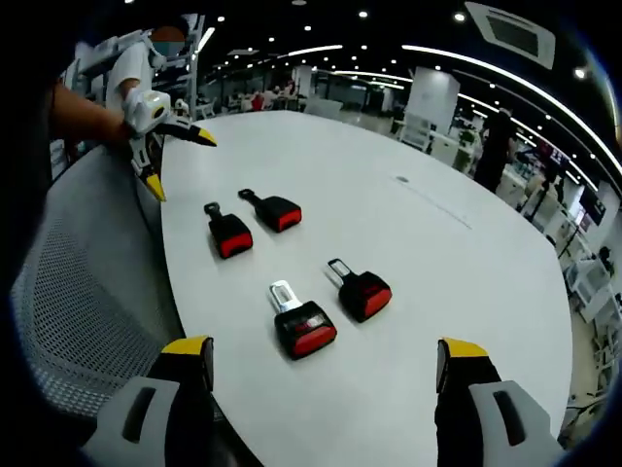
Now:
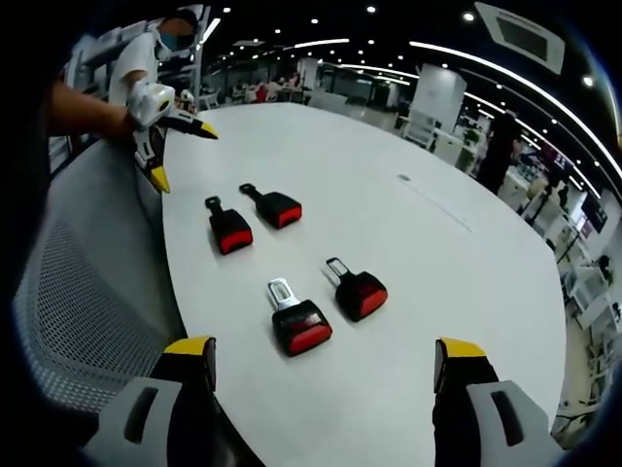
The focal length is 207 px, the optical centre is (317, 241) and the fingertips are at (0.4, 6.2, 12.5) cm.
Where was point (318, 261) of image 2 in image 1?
[319, 262]
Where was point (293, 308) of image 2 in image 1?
[295, 310]
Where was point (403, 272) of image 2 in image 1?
[406, 273]
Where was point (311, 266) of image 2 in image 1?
[313, 267]
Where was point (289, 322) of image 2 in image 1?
[292, 324]
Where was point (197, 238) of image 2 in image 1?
[197, 243]
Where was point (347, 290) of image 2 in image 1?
[350, 291]
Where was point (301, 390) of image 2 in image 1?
[306, 392]
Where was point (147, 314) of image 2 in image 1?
[146, 319]
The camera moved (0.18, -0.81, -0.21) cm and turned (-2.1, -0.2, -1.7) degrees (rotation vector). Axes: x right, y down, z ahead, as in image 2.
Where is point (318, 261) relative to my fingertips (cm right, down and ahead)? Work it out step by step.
In image 1: (319, 262)
Lens distortion: small
Without the rotation = (319, 262) rotated by (2.1, 0.2, 1.7) degrees = (319, 254)
Shift in y = 254 − 261 = -7 px, too small to triangulate
Estimated depth ≈ 28.8 cm
Right of the camera = (x − centre x) × depth ÷ focal length = (318 − 317) × 28.8 ÷ 207 = 0.1 cm
Down from the camera = (y − centre y) × depth ÷ focal length = (261 − 241) × 28.8 ÷ 207 = 2.8 cm
Offset = (right, down, depth) − fingertips = (0.1, 2.8, 28.8) − (0.4, 6.2, 12.5) = (-0.3, -3.4, 16.3) cm
If I closed now, would that point be between the fingertips? no
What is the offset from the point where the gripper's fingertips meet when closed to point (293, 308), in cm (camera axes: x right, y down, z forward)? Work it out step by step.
In image 1: (295, 310)
Lens distortion: small
Without the rotation = (295, 310) rotated by (2.1, 0.2, 1.7) degrees = (294, 301)
Shift in y = 301 − 308 = -7 px, too small to triangulate
Estimated depth ≈ 20.8 cm
Right of the camera ≈ -2.6 cm
Down from the camera ≈ 7.1 cm
Offset = (right, down, depth) − fingertips = (-2.6, 7.1, 20.8) − (0.4, 6.2, 12.5) = (-3.0, 0.9, 8.3) cm
If I closed now, would that point be between the fingertips? no
